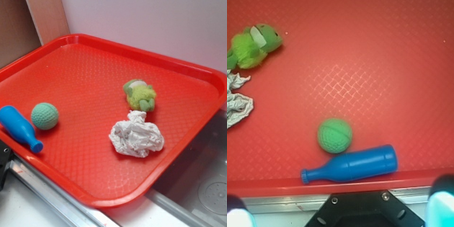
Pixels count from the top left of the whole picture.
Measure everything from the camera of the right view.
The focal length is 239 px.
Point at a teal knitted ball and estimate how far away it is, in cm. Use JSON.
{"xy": [335, 135], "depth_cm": 27.0}
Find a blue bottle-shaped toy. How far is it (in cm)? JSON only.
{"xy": [351, 164], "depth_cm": 26.5}
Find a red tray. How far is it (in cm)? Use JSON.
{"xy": [414, 36], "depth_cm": 30.4}
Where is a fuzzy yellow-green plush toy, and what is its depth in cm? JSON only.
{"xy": [252, 46], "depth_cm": 27.2}
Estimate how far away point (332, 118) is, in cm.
29.2
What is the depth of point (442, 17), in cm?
30.7
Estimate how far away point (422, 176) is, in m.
0.277
